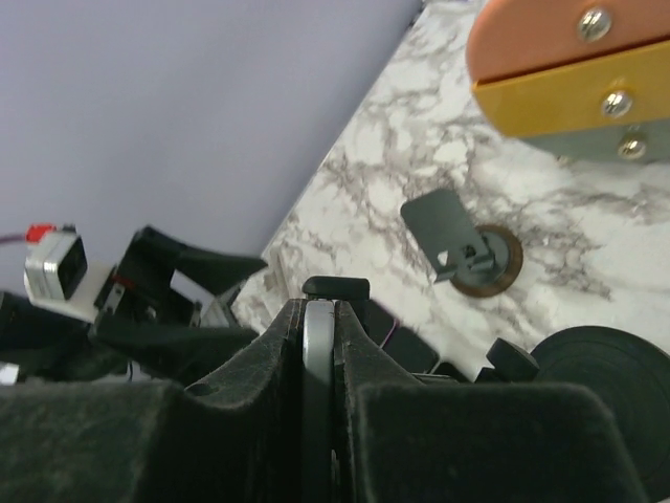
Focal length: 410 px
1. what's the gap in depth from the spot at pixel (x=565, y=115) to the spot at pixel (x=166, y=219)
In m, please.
0.395 m.
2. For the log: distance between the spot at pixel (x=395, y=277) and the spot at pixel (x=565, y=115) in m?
0.295 m.
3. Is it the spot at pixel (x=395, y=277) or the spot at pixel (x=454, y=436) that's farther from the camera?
The spot at pixel (x=395, y=277).
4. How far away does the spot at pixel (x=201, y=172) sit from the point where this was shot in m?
0.745 m.
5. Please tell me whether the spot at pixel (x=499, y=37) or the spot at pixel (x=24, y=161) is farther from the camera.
The spot at pixel (x=24, y=161).
